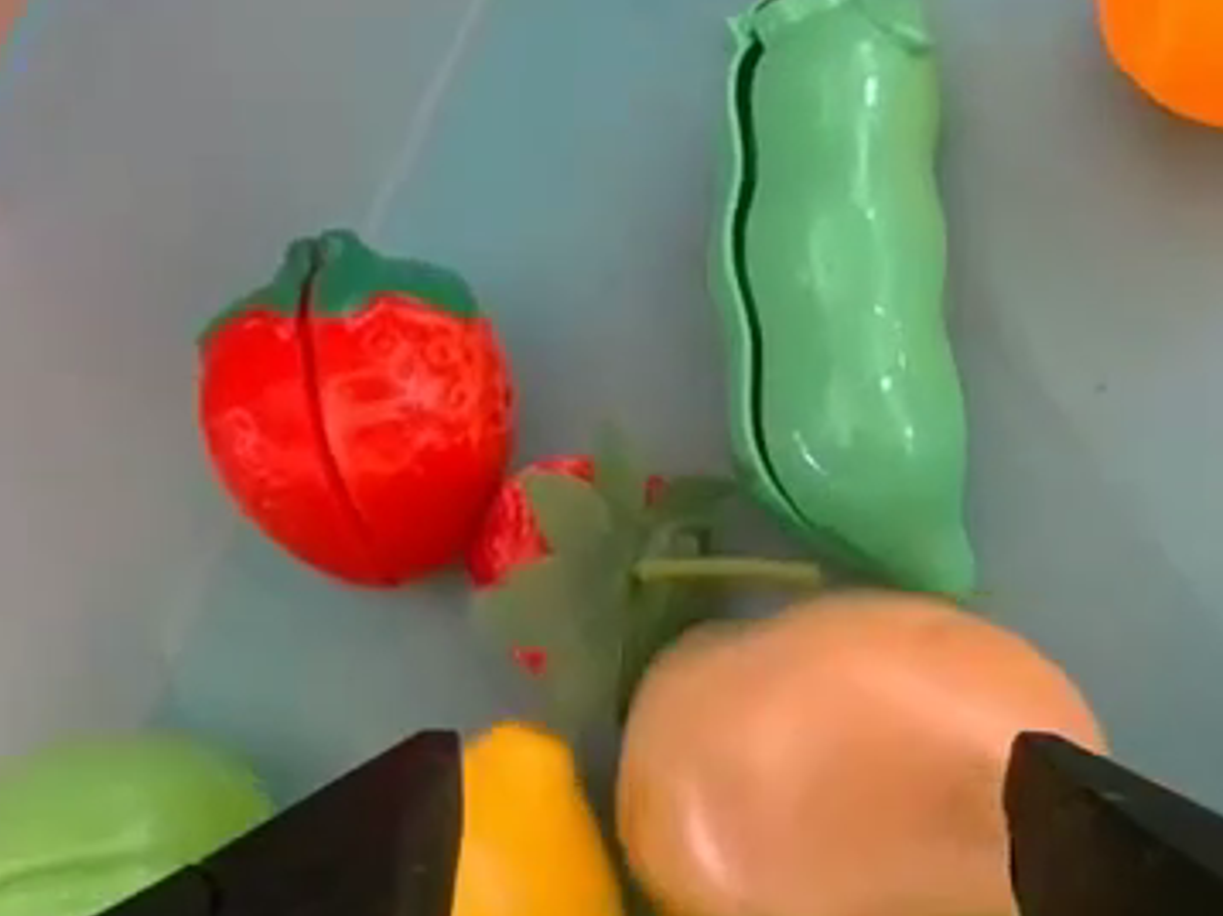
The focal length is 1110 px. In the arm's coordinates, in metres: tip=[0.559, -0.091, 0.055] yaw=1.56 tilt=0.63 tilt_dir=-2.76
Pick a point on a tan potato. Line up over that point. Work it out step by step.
Tan potato: at (828, 719)
Where the gripper would land: (764, 788)
Error right in the picture ≈ 0.008 m
Error up in the picture ≈ 0.007 m
Picture right, in the arm's axes = (cos(yaw), sin(yaw)) = (cos(1.56), sin(1.56)) = (0.011, 1.000)
Picture up, in the arm's axes = (-sin(yaw), cos(yaw)) = (-1.000, 0.011)
Move = error right × picture right + error up × picture up = 0.008 × (0.011, 1.000) + 0.007 × (-1.000, 0.011) = (-0.007, 0.008) m
Goal = tip + move = (0.559, -0.091) + (-0.007, 0.008) = (0.552, -0.083) m
Length of the move = √((-0.007)² + 0.008²) = 0.011 m
Already lined up (within 0.02 m)? 0.011 < 0.02, so yes
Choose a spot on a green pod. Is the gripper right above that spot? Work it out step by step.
Green pod: at (828, 258)
Where the gripper would land: (764, 788)
Error right in the picture ≈ 0.009 m
Error up in the picture ≈ 0.065 m
Picture right, in the arm's axes = (cos(yaw), sin(yaw)) = (cos(1.56), sin(1.56)) = (0.011, 1.000)
Picture up, in the arm's axes = (-sin(yaw), cos(yaw)) = (-1.000, 0.011)
Move = error right × picture right + error up × picture up = 0.009 × (0.011, 1.000) + 0.065 × (-1.000, 0.011) = (-0.065, 0.010) m
Goal = tip + move = (0.559, -0.091) + (-0.065, 0.010) = (0.494, -0.081) m
Length of the move = √((-0.065)² + 0.010²) = 0.066 m
Lined up (within 0.02 m)? 0.066 ≥ 0.02, so no
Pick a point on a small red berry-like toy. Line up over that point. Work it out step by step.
Small red berry-like toy: at (360, 391)
Where the gripper would land: (764, 788)
Error right in the picture ≈ -0.049 m
Error up in the picture ≈ 0.049 m
Picture right, in the arm's axes = (cos(yaw), sin(yaw)) = (cos(1.56), sin(1.56)) = (0.011, 1.000)
Picture up, in the arm's axes = (-sin(yaw), cos(yaw)) = (-1.000, 0.011)
Move = error right × picture right + error up × picture up = -0.049 × (0.011, 1.000) + 0.049 × (-1.000, 0.011) = (-0.050, -0.048) m
Goal = tip + move = (0.559, -0.091) + (-0.050, -0.048) = (0.509, -0.139) m
Length of the move = √((-0.050)² + (-0.048)²) = 0.069 m
Already lined up (within 0.02 m)? 0.069 ≥ 0.02, so no
